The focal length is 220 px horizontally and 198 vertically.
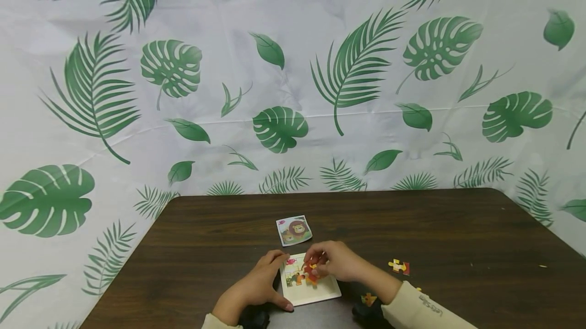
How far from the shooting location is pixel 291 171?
2.174 feet

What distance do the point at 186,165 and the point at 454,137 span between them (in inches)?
29.97

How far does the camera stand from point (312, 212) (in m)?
0.63

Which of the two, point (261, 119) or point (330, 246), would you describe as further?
point (261, 119)

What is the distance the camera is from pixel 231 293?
35.2 centimetres

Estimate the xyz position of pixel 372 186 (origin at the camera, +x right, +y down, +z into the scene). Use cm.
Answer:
(25.7, 7.3, 68.5)

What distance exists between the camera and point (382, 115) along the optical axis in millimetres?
570

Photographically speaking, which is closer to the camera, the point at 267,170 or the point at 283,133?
the point at 283,133

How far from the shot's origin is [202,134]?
598 millimetres

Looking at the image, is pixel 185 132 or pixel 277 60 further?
pixel 185 132

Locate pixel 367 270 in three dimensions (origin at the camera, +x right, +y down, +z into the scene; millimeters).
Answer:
(124, 188, 350)

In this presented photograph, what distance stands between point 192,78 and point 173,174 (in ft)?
1.04

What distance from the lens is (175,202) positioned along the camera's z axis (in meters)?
0.69

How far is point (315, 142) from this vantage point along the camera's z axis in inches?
24.08

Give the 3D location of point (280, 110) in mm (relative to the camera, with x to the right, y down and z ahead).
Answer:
(-26, -157, 562)

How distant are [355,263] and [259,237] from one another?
26.2cm

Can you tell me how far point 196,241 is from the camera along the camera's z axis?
0.55m

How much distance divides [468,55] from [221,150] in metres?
0.65

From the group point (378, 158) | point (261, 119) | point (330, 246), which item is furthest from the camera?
point (378, 158)

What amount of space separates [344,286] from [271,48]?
583 mm

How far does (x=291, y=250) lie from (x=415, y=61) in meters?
0.56

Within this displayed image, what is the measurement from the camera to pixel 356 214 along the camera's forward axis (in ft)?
2.01

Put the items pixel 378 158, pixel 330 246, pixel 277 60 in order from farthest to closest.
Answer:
pixel 378 158 > pixel 277 60 > pixel 330 246
